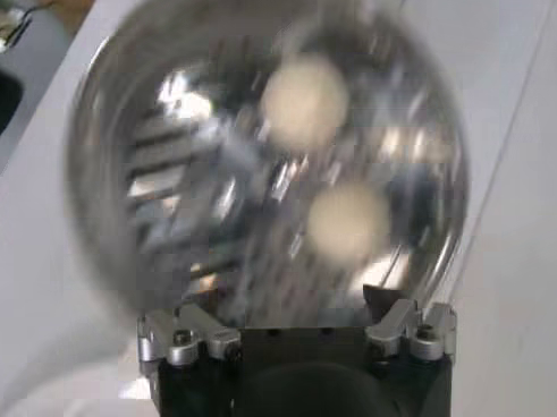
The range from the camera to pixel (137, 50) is 274 millimeters.
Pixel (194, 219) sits 324 millimeters from the camera.
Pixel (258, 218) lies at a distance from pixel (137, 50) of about 162 millimeters.
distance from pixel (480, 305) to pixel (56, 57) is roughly 1095 millimeters
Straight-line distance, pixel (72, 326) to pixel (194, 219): 236 millimeters.
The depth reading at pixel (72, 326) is 432 millimeters.
